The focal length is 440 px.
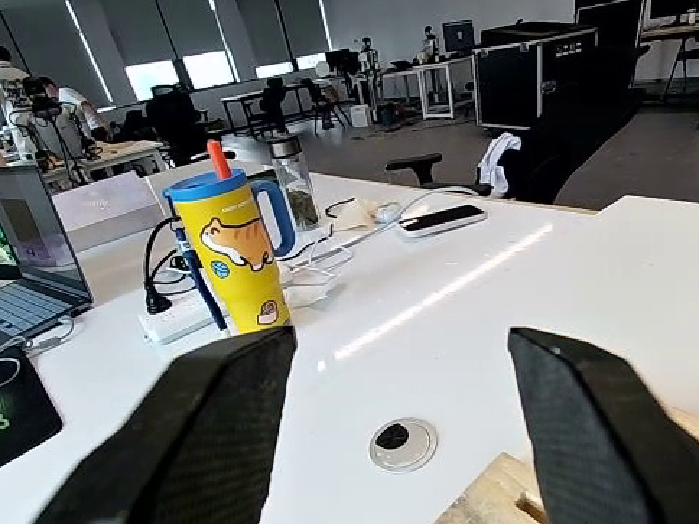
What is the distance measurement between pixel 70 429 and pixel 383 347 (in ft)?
1.177

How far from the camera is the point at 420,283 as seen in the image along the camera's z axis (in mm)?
615

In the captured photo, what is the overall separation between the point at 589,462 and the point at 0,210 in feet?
3.738

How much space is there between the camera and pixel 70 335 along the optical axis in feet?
2.415

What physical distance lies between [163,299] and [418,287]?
0.380 metres

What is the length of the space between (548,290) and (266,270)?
347 millimetres

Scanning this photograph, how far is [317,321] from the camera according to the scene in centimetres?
58.9

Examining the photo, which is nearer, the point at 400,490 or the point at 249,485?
the point at 249,485

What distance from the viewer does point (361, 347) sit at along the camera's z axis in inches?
19.97

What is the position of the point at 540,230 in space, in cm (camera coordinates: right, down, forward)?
(30.8, -5.2, 68.6)

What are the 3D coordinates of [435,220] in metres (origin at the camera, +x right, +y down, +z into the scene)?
(0.157, -0.075, 0.793)

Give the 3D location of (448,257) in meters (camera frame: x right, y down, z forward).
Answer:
(0.155, -0.007, 0.675)

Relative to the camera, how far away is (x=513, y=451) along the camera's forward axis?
0.322 metres

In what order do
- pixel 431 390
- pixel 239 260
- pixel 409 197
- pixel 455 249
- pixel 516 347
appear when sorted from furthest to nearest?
pixel 409 197 > pixel 455 249 > pixel 239 260 > pixel 431 390 > pixel 516 347

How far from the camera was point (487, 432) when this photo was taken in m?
0.346

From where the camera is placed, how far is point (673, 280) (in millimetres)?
474

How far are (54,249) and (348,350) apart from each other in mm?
624

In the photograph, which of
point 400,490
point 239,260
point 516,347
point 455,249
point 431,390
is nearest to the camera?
point 516,347

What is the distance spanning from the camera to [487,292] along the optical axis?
551mm

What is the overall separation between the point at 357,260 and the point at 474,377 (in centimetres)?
37.0

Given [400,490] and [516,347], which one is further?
[400,490]

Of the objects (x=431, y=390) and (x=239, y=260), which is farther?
(x=239, y=260)

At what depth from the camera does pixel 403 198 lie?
987 mm
